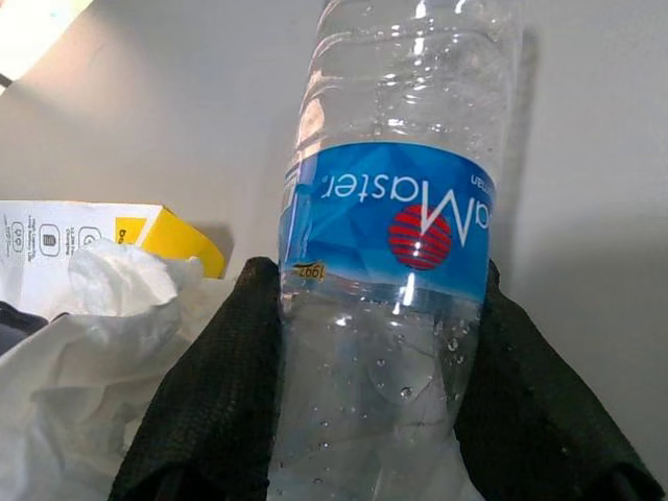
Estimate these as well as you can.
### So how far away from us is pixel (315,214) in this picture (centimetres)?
Approx. 7.6 cm.

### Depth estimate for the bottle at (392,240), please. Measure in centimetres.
Approx. 7.0 cm.

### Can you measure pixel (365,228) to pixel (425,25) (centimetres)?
Approx. 5.0 cm.

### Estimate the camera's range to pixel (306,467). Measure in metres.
Approx. 0.073 m.

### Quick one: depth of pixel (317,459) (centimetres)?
Approx. 7.3 cm.

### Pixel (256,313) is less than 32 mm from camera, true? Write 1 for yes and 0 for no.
0

